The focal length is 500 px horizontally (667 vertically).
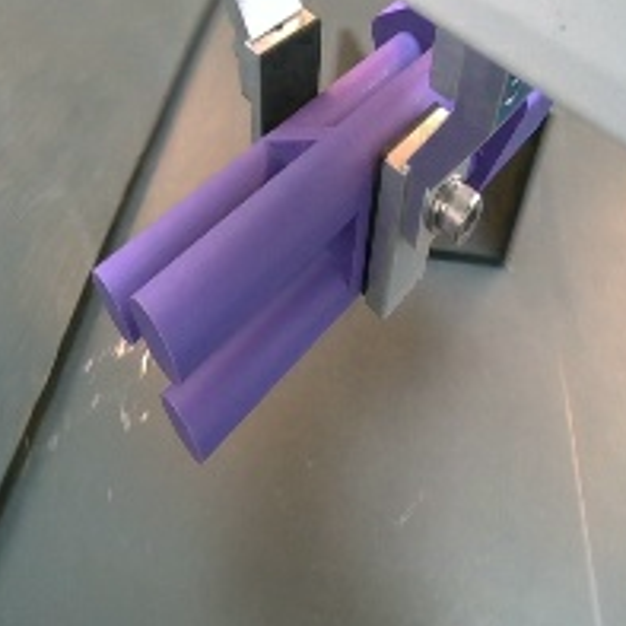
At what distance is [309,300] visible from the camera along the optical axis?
0.12 meters

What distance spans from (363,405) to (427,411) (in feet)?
0.10

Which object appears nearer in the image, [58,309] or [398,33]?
[398,33]

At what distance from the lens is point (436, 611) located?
0.19 meters

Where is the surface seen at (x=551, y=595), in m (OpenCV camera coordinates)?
(0.094, 0.084, 0.196)

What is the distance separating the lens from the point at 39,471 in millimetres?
223

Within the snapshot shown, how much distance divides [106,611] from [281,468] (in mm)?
83

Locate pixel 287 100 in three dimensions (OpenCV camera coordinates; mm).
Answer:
(-7, -46, 144)

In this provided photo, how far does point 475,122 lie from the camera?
0.346ft

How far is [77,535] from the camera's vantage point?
0.684 ft

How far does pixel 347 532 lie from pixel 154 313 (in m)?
0.15

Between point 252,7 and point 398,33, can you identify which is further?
point 398,33

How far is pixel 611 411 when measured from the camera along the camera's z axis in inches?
9.27

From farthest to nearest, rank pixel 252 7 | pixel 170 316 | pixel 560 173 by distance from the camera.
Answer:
pixel 560 173
pixel 252 7
pixel 170 316

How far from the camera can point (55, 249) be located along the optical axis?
0.26m

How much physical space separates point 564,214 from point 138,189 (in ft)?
0.86

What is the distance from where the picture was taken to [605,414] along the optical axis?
234 millimetres

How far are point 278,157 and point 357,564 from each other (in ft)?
0.44

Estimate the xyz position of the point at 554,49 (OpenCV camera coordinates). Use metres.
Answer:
(0.031, -0.026, 0.065)

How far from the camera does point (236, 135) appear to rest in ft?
1.12

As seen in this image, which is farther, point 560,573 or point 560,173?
point 560,173

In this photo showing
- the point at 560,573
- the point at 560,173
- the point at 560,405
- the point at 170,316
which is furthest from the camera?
the point at 560,173

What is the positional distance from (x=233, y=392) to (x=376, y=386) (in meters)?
0.15
